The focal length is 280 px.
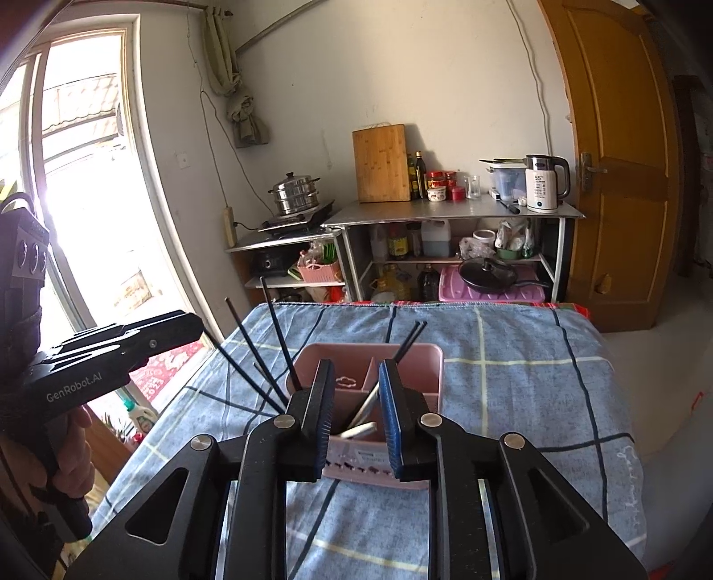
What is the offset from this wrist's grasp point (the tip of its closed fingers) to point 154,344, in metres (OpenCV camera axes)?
(-0.120, -0.010, 0.000)

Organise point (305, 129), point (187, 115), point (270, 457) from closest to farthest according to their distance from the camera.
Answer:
point (270, 457), point (187, 115), point (305, 129)

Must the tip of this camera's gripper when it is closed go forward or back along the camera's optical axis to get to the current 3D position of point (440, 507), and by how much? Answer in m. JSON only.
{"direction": "back", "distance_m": 0.083}

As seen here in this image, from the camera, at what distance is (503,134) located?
111.4 centimetres

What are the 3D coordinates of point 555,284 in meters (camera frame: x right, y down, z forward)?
(0.944, -0.069, 1.035)

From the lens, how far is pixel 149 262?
2.871 m

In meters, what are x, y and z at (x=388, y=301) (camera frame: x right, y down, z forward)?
(0.196, 0.010, 1.580)

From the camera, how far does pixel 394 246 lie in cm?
153.0

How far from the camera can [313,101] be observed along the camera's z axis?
4.379ft

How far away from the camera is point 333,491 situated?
265 millimetres

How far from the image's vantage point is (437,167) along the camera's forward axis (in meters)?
1.347

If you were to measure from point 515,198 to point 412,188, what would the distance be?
1.871ft

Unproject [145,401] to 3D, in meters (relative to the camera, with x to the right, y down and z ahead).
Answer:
(-1.040, 0.508, 1.001)

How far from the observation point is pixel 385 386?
0.101 meters

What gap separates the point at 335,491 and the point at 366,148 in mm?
1554

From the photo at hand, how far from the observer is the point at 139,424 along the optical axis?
89.7 centimetres

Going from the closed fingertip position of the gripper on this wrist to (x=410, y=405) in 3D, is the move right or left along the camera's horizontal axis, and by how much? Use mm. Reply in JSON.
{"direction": "right", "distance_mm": 18}

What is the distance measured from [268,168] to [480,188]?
1.352m

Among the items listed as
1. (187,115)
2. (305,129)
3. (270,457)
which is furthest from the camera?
(305,129)

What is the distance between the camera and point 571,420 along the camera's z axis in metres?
0.249

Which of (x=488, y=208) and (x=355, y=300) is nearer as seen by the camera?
(x=488, y=208)

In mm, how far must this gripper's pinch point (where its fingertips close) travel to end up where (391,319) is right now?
406

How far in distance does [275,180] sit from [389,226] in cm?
85.5

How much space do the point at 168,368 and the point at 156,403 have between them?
0.544 m

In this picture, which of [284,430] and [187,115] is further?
[187,115]

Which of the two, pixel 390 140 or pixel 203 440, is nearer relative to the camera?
pixel 203 440

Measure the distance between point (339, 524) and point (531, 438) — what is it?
0.248 metres
